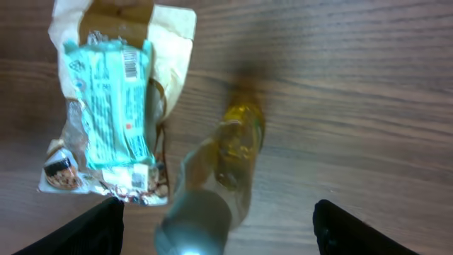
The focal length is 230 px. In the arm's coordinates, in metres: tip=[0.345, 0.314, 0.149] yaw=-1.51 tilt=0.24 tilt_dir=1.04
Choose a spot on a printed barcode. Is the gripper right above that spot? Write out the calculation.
Printed barcode: pixel (129, 65)
Where the gripper would land: (236, 172)
Gap right in the picture ≈ -0.118 m
Gap up in the picture ≈ 0.053 m
Picture right, in the arm's axes = (cos(yaw), sin(yaw)) = (cos(-1.51), sin(-1.51)) = (0.061, -0.998)
Picture up, in the arm's axes = (-sin(yaw), cos(yaw)) = (0.998, 0.061)
Move = gap right × picture right + gap up × picture up = -0.118 × (0.061, -0.998) + 0.053 × (0.998, 0.061) = (0.046, 0.121) m
Target = tip + move = (0.345, 0.314) + (0.046, 0.121) = (0.391, 0.435) m
Distance to move = √(0.046² + 0.121²) = 0.129 m
Lined up (within 0.02 m)? 0.129 ≥ 0.02, so no
